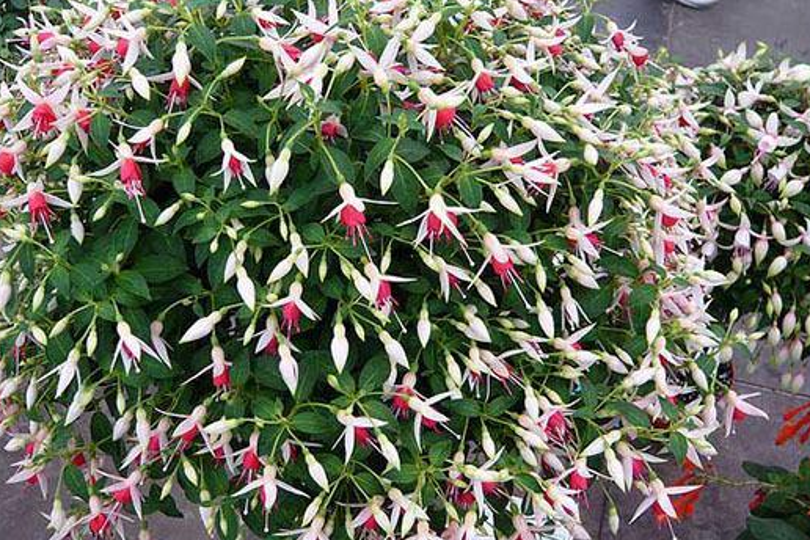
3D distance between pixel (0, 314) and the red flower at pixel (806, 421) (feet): 3
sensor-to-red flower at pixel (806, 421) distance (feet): 5
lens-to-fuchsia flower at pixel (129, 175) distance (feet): 4
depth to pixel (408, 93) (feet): 4
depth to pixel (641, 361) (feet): 4
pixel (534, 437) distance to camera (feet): 4
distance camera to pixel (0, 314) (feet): 4
